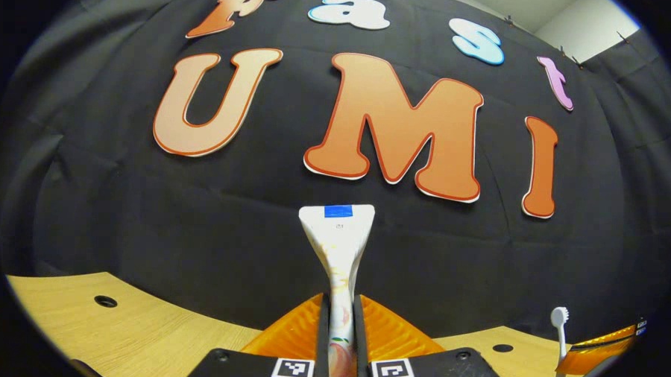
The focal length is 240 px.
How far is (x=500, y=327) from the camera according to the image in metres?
0.48

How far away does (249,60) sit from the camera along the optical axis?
490 millimetres

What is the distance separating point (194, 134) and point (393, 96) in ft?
1.53

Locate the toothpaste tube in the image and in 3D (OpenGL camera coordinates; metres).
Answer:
(338, 242), at (0.002, -0.037, -0.140)

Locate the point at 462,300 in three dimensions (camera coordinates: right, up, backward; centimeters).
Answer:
(32.0, -32.1, -47.6)

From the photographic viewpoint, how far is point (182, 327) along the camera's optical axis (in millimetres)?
346

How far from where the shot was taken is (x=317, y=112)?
0.48 meters

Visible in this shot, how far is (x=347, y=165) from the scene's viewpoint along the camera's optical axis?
47.5 centimetres

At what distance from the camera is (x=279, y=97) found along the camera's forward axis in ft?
1.58

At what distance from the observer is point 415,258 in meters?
0.47

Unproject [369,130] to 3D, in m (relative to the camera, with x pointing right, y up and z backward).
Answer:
(0.072, 0.141, -0.488)

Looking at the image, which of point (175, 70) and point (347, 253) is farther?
point (175, 70)

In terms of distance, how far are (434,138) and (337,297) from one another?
482mm

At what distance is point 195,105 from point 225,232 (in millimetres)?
350

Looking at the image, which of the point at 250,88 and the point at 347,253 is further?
the point at 250,88

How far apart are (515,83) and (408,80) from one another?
0.44 meters

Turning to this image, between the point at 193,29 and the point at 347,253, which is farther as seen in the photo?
the point at 193,29

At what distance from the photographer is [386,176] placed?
47.5 centimetres
